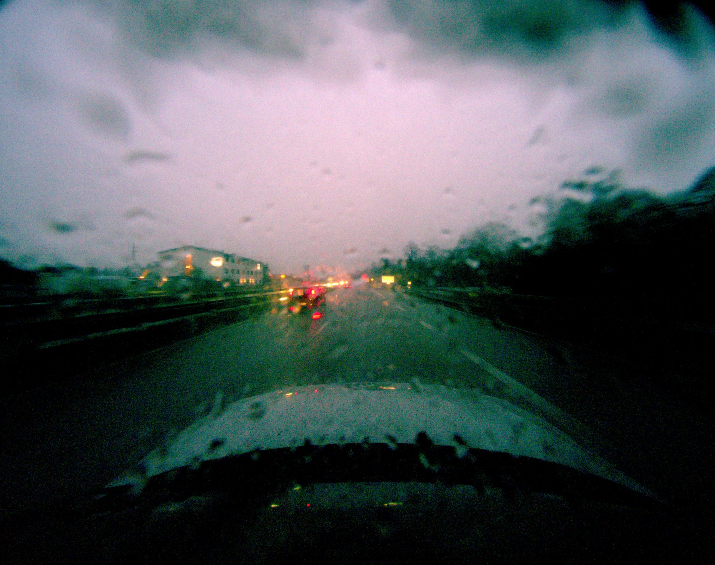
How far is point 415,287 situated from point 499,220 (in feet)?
117

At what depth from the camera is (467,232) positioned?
34.8 meters

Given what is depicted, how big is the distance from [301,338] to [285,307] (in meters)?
5.53

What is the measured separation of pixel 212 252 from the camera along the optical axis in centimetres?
6798

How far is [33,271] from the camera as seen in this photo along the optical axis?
27.0 m

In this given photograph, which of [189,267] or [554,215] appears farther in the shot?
[189,267]

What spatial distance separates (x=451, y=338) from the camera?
7.36 metres

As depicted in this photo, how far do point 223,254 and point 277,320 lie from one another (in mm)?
65145

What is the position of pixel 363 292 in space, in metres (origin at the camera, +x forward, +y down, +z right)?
(67.40, 2.72, 0.40)

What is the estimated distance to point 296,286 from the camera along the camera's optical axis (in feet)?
41.7

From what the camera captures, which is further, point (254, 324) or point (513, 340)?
point (254, 324)

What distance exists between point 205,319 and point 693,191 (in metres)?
49.3

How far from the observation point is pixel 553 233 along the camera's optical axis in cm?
2503

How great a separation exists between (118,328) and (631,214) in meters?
28.3

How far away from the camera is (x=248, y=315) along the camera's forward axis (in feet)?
43.1

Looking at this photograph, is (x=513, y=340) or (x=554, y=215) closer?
(x=513, y=340)

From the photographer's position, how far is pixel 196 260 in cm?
6774

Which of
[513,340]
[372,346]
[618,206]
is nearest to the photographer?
[372,346]

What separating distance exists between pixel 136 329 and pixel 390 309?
199 ft

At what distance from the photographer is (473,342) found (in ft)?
22.8

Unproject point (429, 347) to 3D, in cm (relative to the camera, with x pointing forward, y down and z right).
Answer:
(625, 153, 156)

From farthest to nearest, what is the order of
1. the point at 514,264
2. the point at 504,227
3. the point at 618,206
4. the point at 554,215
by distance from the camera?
the point at 504,227 → the point at 554,215 → the point at 514,264 → the point at 618,206

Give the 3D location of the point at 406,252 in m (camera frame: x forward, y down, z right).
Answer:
(66.16, -6.86, 10.85)
